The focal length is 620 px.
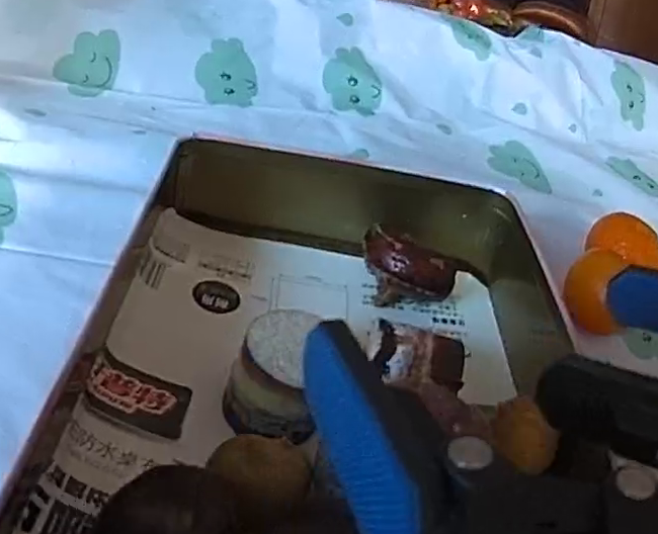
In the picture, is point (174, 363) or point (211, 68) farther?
point (211, 68)

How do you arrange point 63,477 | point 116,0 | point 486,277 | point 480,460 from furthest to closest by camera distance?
point 116,0 → point 486,277 → point 63,477 → point 480,460

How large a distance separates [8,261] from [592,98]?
0.483 metres

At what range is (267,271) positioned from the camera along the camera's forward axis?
0.856 feet

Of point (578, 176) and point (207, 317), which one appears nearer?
point (207, 317)

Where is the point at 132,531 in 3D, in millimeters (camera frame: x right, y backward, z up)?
(-41, -130, -63)

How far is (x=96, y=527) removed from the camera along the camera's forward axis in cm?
13.5

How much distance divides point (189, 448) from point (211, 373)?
0.033 metres

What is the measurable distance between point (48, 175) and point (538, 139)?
34.8 centimetres

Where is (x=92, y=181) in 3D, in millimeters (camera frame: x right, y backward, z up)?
(-113, -280, 41)

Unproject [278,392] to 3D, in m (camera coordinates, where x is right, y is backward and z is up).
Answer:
(-0.013, -0.176, -0.036)

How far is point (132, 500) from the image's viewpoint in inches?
5.42

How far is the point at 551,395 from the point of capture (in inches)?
5.66

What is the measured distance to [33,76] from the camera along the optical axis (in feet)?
1.193

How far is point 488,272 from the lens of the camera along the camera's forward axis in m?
0.279

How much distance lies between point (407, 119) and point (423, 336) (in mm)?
272

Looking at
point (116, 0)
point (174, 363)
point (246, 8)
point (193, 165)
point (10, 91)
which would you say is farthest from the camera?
point (246, 8)

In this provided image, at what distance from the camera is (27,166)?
0.274 metres

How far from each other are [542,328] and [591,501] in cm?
13.8

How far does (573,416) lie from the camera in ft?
0.459

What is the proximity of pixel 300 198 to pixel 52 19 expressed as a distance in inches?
9.73

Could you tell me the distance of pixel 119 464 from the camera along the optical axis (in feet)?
0.542
